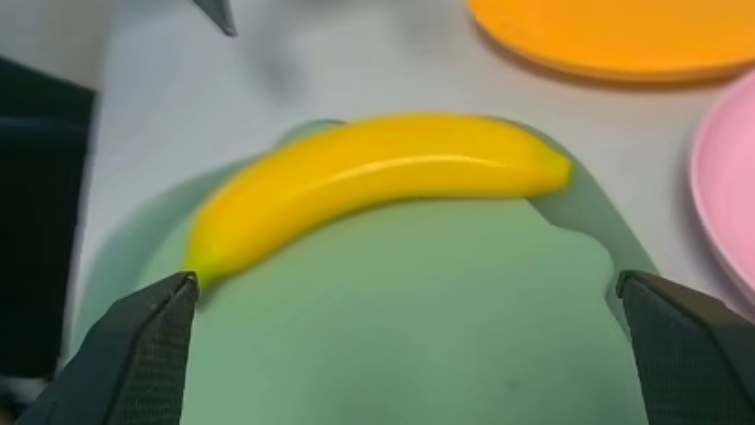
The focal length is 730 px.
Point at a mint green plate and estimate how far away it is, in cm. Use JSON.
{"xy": [415, 411], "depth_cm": 23.8}
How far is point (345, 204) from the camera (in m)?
0.293
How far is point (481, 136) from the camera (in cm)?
28.7
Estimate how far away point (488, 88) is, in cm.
36.2
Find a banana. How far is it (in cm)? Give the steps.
Pixel: (352, 167)
Edge pixels: (194, 228), (533, 135)
Span in the image = √((533 - 194)² + (228 - 135)²) = 352 px
Real span ≈ 14.1 cm
Depth = focal length × real span / span in the image = 730 × 14.1 / 352 = 29.2 cm
